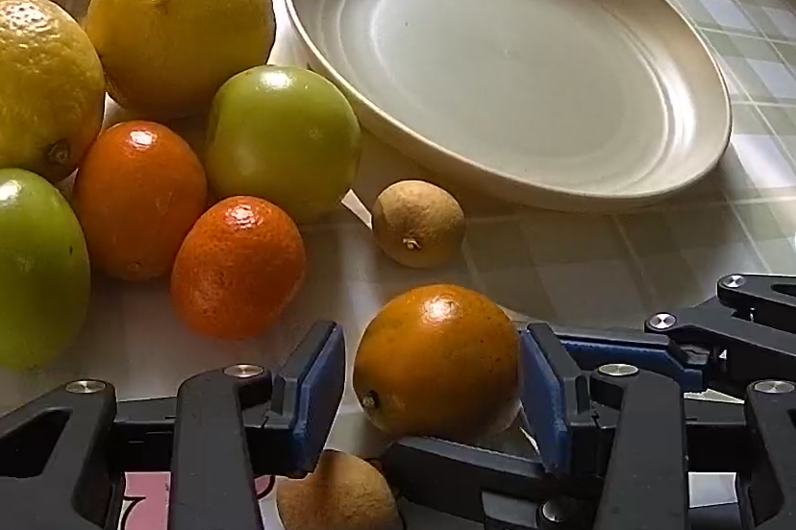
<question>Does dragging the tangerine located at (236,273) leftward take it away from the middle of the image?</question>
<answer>yes</answer>
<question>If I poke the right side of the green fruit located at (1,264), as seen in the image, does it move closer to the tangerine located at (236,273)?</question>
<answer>no</answer>
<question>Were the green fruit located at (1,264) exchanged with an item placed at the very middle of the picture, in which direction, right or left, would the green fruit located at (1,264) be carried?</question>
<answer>right</answer>
